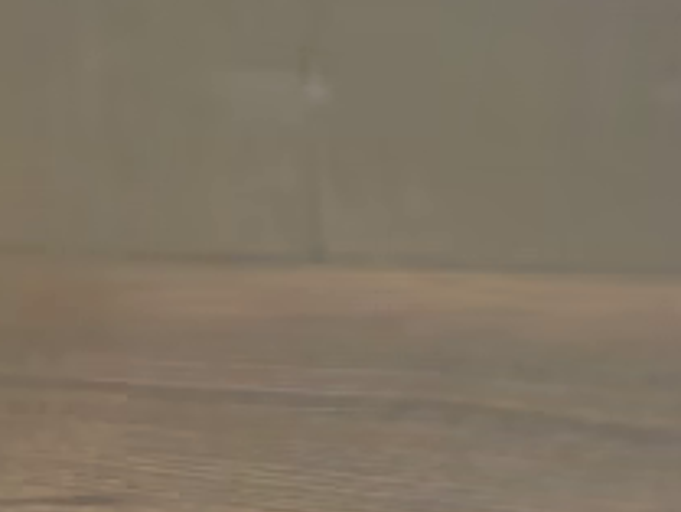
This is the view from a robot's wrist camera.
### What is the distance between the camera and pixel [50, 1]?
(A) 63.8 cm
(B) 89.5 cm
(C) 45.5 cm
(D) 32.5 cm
(A) 63.8 cm

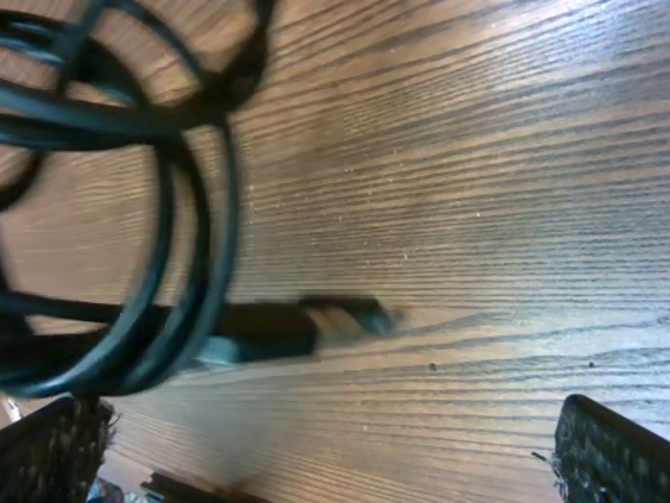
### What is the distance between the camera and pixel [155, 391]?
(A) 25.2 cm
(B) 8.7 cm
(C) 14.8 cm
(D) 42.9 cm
(D) 42.9 cm

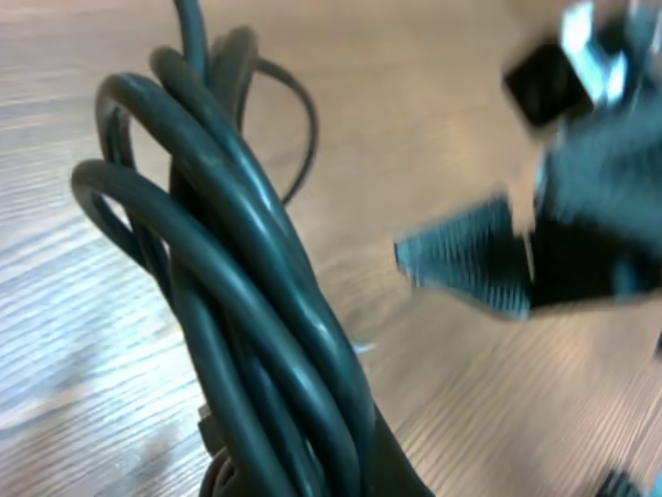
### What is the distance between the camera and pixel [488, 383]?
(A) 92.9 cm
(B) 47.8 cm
(B) 47.8 cm

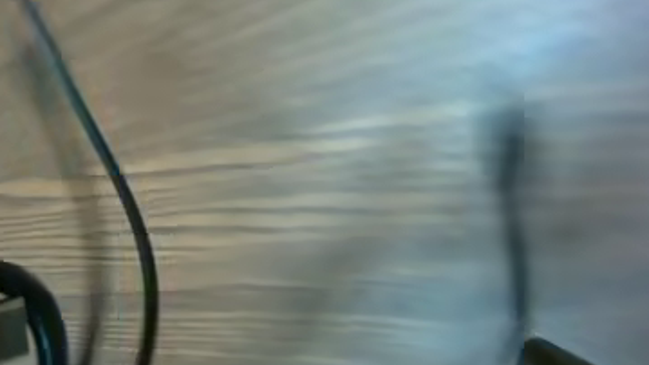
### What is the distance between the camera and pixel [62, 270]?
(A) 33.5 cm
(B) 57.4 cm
(A) 33.5 cm

